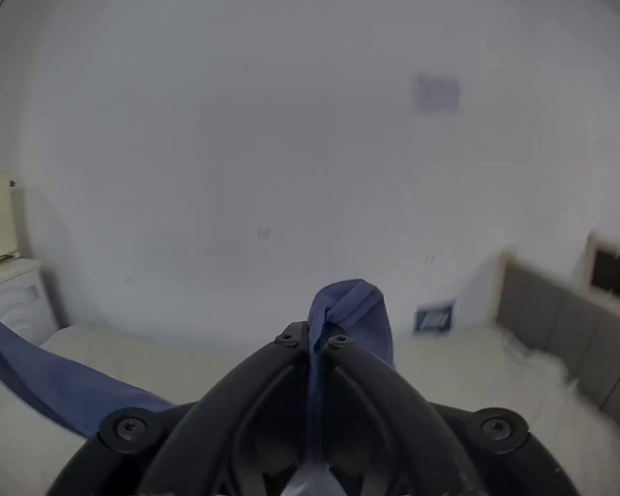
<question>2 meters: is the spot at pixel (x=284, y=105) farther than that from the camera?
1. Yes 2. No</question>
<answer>2</answer>
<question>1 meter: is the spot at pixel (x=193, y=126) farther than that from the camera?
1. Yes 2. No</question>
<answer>2</answer>
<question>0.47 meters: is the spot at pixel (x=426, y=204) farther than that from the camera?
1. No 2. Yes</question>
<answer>2</answer>
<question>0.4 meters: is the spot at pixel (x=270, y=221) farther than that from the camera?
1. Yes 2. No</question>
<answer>1</answer>
